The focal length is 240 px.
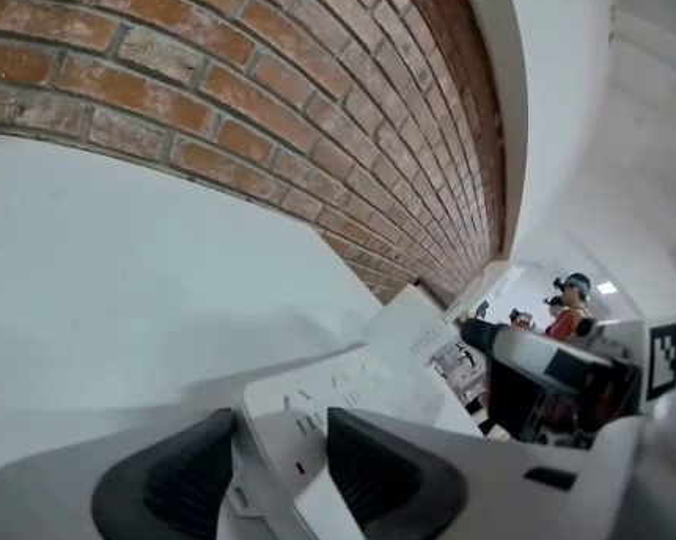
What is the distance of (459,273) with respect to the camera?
1.965m

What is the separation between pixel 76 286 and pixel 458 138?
958mm

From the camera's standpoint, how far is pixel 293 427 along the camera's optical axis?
3.49 inches

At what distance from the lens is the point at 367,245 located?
818mm

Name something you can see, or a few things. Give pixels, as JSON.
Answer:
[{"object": "strip", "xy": [313, 419]}]

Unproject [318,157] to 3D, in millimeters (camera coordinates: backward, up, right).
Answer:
(-477, 234, -34)

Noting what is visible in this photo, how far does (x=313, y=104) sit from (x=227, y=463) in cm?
50.1

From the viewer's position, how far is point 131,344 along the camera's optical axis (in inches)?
3.91

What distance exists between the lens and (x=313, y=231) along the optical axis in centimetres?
56.1

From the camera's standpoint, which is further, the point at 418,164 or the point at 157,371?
the point at 418,164

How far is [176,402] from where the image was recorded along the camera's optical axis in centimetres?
9.6

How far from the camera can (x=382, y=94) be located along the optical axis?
0.467 metres

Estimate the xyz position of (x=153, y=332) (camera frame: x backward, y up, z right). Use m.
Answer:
(-0.117, -0.038, -0.115)

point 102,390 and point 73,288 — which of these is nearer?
point 102,390

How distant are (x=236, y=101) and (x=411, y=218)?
0.707 m

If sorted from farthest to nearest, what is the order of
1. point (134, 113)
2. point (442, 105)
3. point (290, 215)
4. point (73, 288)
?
point (442, 105)
point (290, 215)
point (134, 113)
point (73, 288)

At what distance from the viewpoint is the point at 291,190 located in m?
0.491

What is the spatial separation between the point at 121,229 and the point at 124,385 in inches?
6.03
